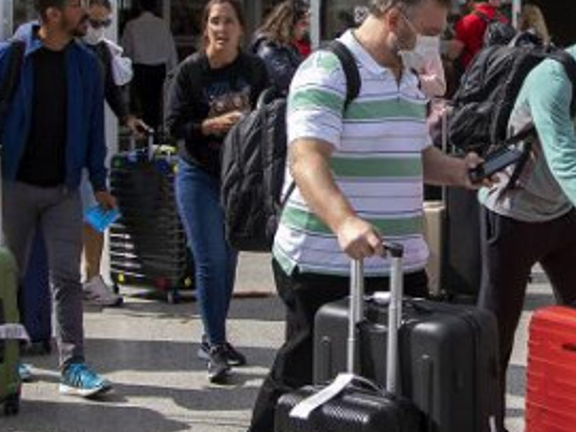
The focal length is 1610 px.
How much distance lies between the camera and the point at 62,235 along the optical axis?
725cm

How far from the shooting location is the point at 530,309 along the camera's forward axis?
9.46 metres

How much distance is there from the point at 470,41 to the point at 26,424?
7776mm

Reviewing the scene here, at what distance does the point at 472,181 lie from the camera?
5.15 meters

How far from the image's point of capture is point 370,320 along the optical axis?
15.2 feet

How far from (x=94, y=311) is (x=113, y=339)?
813mm

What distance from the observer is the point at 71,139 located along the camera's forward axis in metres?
7.22

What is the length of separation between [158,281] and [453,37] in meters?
5.59

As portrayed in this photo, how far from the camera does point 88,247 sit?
971 cm

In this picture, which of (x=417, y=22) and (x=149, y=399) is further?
(x=149, y=399)

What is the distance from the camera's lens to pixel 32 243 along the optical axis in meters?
8.01

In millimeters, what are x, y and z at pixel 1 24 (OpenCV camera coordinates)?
(-2500, -1667, 14059)

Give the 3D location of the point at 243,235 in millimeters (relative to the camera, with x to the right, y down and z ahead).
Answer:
(-161, 69, 5821)

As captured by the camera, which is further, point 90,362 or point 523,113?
point 90,362

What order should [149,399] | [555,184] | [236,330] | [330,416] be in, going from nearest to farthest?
[330,416] → [555,184] → [149,399] → [236,330]

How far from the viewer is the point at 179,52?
19.5 meters

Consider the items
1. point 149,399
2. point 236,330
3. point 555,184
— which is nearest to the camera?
point 555,184

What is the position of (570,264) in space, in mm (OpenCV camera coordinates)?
(1047, 181, 5963)

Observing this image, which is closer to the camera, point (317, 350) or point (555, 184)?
point (317, 350)

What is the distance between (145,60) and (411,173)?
10.7 m

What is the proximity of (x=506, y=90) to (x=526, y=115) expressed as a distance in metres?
0.45

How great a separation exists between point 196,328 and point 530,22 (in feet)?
20.6

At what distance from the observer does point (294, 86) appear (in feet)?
16.0
